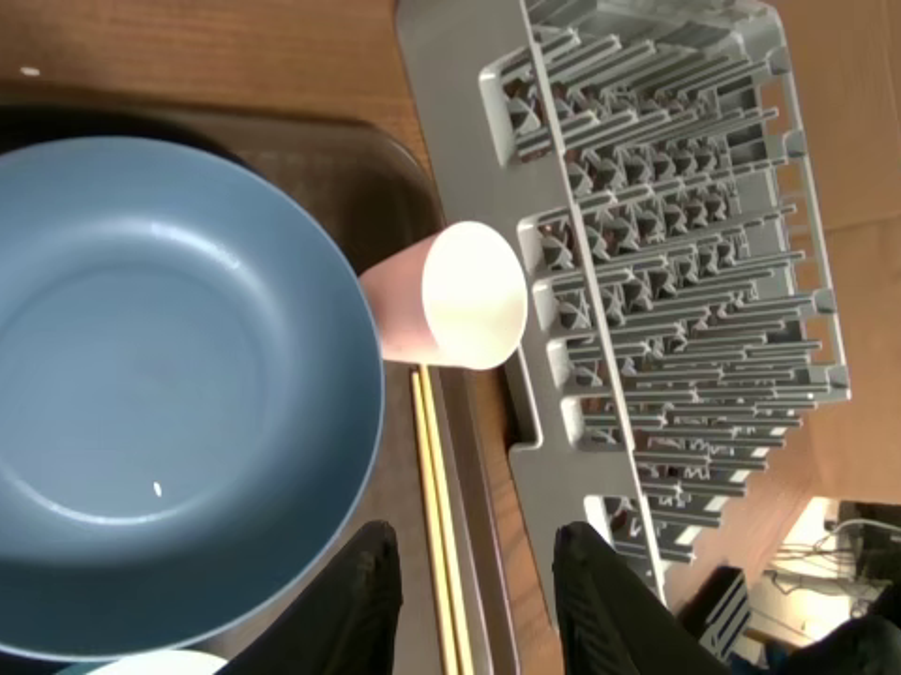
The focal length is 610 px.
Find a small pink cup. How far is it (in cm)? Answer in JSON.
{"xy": [445, 291], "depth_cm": 32.0}
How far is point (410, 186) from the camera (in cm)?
39.3
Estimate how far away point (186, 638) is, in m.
0.23
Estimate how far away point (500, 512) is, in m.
0.44
